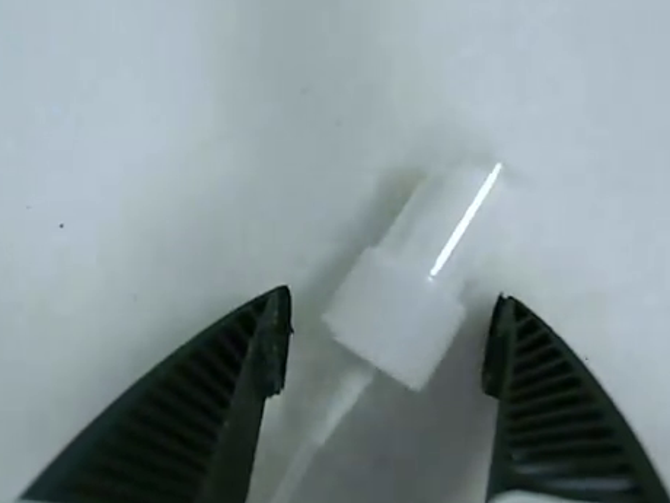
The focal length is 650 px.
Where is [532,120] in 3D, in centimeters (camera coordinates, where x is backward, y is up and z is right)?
(-15.2, 3.0, 4.6)

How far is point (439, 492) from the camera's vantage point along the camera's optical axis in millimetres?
140

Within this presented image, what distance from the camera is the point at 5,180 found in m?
0.184

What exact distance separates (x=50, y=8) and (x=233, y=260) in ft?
0.327

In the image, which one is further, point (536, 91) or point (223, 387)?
point (536, 91)

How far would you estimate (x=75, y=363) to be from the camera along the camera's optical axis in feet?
0.544

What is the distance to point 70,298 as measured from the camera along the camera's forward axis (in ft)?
0.560

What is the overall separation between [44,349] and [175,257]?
4.1cm

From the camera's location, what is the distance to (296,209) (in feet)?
0.529

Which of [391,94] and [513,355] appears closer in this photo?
[513,355]

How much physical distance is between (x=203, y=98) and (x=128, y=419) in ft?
0.327

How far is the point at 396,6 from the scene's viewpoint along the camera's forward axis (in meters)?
0.166

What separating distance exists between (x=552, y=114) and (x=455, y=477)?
3.31 inches

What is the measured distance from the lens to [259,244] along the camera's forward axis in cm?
16.1

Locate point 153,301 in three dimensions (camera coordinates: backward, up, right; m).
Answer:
(-0.165, -0.012, -0.045)

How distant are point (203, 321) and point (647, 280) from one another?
0.332ft

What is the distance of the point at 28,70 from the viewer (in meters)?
0.191

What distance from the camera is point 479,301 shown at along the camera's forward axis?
14.6cm

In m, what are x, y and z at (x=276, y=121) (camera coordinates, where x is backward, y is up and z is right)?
(-0.168, 0.033, -0.015)

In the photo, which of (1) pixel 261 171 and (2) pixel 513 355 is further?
(1) pixel 261 171

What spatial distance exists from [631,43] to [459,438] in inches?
3.84
